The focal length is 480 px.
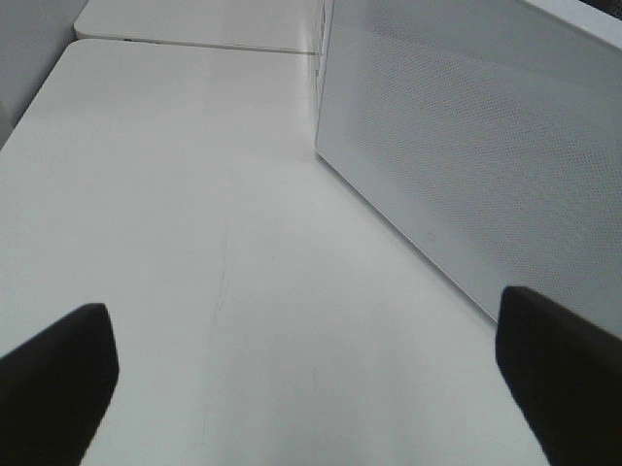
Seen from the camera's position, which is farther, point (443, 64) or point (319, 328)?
point (319, 328)

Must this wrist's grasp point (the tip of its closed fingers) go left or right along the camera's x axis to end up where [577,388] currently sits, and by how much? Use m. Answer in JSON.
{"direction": "right", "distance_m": 0.051}

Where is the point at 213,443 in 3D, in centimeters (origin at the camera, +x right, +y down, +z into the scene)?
(-6.9, 16.6, 34.7)

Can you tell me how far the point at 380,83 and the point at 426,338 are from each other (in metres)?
0.226

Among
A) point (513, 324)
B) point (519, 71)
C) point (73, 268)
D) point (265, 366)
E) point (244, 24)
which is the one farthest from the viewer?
point (244, 24)

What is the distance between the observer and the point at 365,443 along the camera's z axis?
0.354 m

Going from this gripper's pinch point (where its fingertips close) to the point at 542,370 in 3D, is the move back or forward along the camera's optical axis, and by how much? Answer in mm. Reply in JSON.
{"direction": "back", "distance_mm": 18}

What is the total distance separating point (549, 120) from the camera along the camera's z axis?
31.3 centimetres

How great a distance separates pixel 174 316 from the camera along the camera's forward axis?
0.413 metres

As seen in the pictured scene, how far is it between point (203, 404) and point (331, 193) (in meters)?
0.254

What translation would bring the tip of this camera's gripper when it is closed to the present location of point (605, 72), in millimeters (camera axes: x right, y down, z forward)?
(168, -111, 152)

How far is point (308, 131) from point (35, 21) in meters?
0.374

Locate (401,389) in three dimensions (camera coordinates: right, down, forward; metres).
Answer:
(0.074, 0.142, 0.384)

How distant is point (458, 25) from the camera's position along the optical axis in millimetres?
342

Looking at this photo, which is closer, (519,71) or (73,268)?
(519,71)

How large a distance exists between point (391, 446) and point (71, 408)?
306 mm

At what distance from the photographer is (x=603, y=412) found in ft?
0.274

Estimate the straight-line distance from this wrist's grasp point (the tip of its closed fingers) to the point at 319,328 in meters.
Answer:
0.302

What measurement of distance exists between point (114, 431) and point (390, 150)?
1.057 feet

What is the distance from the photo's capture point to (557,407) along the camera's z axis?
0.098 metres

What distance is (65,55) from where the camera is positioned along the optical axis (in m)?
0.669

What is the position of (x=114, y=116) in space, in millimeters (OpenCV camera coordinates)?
(-237, -116, 588)

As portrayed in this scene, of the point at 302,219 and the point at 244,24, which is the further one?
the point at 244,24

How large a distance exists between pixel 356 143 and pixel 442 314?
186mm

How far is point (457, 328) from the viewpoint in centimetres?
42.5

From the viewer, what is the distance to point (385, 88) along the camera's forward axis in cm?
42.4

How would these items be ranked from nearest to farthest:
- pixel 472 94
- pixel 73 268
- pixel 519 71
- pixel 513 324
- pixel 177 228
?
1. pixel 513 324
2. pixel 519 71
3. pixel 472 94
4. pixel 73 268
5. pixel 177 228
